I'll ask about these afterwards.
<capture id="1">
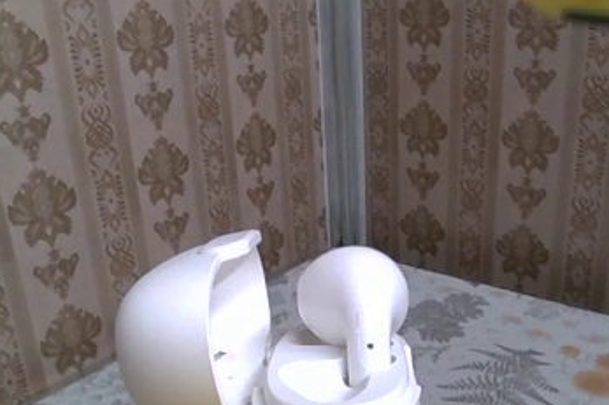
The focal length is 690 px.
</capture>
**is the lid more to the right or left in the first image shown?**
Left.

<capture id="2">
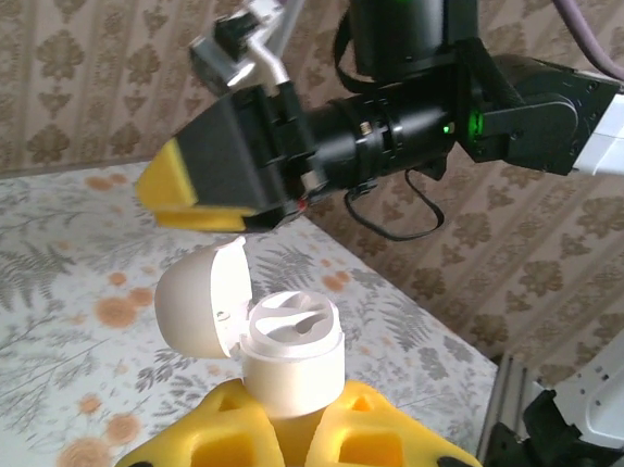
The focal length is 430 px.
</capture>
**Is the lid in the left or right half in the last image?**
Left.

